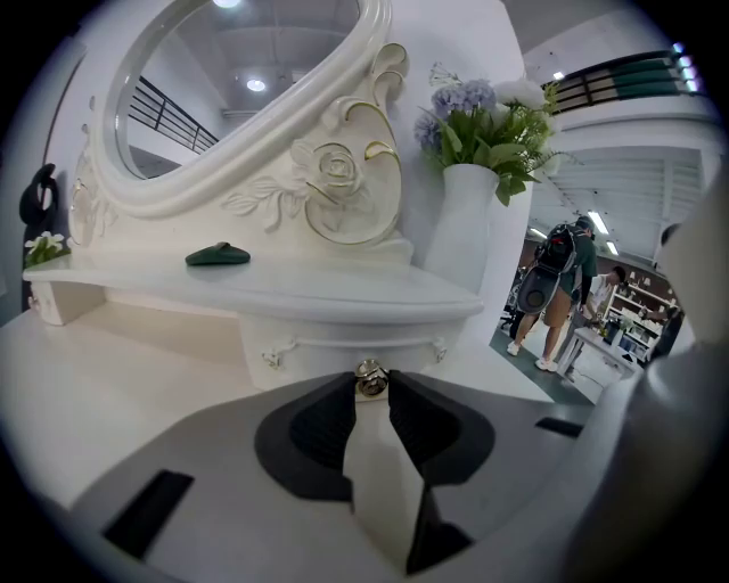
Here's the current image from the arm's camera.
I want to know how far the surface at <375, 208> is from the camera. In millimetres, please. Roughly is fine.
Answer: 199 millimetres.
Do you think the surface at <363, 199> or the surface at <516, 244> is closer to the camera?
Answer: The surface at <363, 199>.
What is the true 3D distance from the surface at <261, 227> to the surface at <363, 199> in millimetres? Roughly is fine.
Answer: 126 millimetres.
